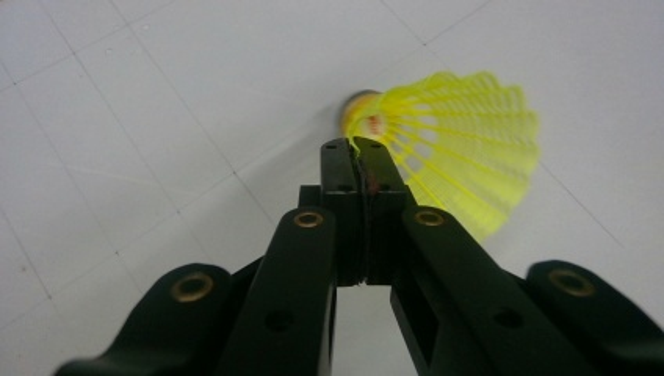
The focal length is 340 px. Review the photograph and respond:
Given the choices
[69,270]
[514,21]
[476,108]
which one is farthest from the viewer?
[514,21]

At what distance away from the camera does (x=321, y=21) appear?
0.18m

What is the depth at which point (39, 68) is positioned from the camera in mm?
168

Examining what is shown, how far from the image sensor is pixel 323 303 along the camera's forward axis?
0.185ft

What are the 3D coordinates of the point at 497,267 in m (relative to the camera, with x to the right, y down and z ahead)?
(0.031, 0.015, 0.064)

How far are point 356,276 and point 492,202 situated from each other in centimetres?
9.7

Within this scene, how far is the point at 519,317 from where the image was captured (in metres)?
0.05

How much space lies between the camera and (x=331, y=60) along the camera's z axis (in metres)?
0.18

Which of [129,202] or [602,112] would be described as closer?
[129,202]

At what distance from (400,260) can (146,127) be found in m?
0.14

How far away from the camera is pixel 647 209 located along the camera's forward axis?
0.531 feet

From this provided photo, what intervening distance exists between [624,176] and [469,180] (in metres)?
0.08

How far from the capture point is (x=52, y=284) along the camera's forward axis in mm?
140

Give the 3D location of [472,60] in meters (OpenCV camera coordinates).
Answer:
(0.075, -0.069, 0.182)

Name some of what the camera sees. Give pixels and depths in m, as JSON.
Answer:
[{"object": "yellow shuttlecock", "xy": [454, 148], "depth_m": 0.168}]

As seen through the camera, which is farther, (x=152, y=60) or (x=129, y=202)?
(x=152, y=60)

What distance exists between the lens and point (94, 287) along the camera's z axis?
141mm

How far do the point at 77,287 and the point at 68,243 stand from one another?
0.02m
